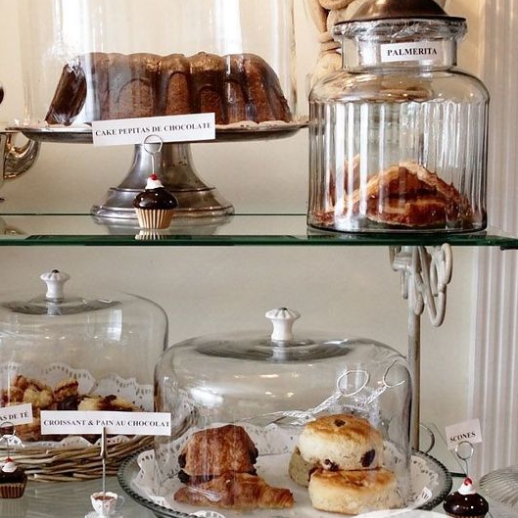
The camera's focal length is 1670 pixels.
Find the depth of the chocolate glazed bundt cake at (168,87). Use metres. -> 1.677 m.
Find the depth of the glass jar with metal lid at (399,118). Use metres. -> 1.616 m.
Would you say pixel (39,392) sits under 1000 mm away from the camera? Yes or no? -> No.
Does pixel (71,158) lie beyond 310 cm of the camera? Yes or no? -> No.
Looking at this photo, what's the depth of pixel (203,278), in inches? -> 78.6 in.
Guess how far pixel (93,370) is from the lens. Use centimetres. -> 187.5 cm.
